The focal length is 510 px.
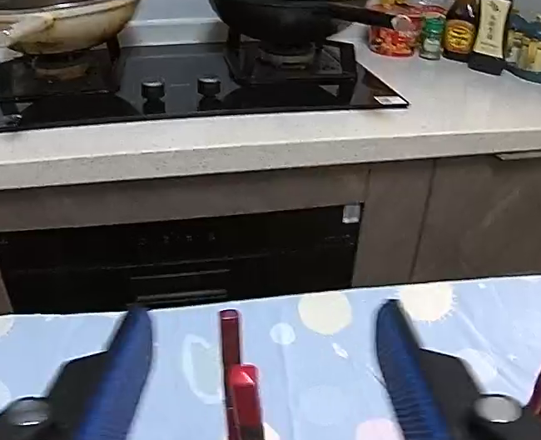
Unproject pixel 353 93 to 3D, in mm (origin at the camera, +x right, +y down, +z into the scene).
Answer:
(145, -218, 864)

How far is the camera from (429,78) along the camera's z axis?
1.001 meters

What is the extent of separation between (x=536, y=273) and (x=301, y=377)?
0.842 metres

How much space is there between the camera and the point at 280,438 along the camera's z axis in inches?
15.21

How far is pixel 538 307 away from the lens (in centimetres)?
51.5

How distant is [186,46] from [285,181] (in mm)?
515

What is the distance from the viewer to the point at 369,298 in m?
0.516

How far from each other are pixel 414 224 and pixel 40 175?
2.009ft

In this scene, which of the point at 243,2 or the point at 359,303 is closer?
the point at 359,303

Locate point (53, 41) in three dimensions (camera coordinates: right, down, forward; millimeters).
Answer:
(-360, -291, 757)

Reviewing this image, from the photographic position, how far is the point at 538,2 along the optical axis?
3.614 feet

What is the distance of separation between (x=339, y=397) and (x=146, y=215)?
423mm

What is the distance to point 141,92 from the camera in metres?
0.784

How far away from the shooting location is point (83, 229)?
0.731 meters

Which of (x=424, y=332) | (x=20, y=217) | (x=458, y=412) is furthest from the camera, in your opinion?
(x=20, y=217)

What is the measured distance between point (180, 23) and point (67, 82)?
38.7 centimetres

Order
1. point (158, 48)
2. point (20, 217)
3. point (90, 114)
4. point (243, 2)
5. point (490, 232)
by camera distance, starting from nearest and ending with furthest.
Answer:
point (20, 217) → point (90, 114) → point (243, 2) → point (490, 232) → point (158, 48)

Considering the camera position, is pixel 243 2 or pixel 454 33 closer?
pixel 243 2

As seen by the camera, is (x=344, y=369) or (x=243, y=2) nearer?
(x=344, y=369)

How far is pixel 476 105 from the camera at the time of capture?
885mm

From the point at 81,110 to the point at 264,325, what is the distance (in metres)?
0.500

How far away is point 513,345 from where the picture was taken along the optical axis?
0.476 meters

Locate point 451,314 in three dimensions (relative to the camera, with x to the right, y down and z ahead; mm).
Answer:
(188, 101, 507)
